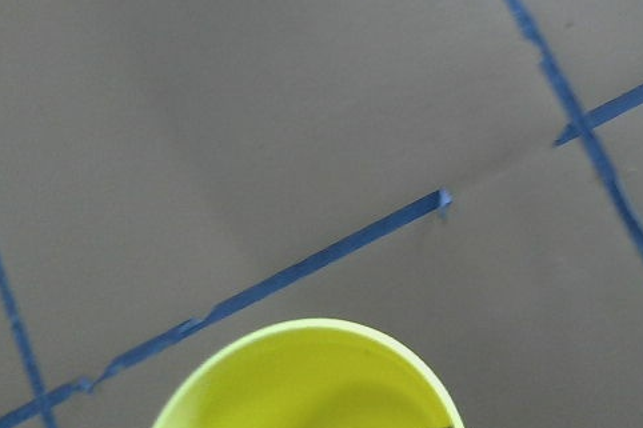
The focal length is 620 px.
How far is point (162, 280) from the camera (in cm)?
40.8
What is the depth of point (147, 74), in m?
0.426
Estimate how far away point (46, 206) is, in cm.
43.1
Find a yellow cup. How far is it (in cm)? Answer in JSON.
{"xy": [310, 388], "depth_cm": 21.1}
